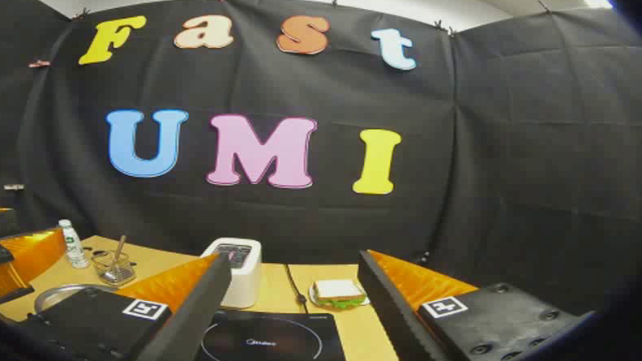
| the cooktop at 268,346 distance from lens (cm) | 32.1 |
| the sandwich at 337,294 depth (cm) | 51.6 |
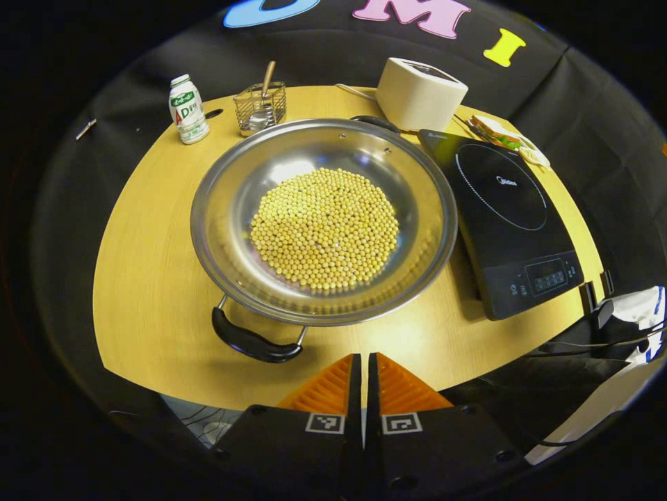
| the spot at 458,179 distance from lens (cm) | 25.9 |
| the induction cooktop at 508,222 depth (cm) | 23.0 |
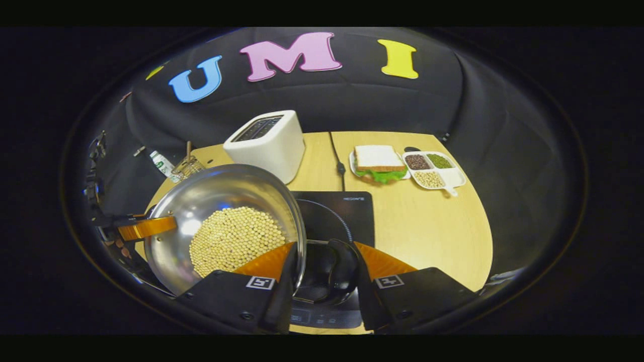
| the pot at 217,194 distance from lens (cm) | 20.6 |
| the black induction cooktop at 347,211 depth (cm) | 23.9 |
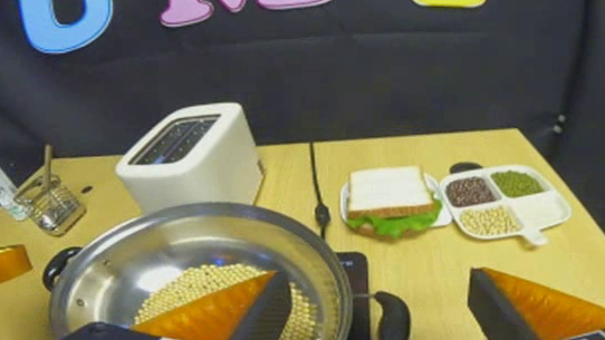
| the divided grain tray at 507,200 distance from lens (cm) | 34.2 |
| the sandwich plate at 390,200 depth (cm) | 35.5 |
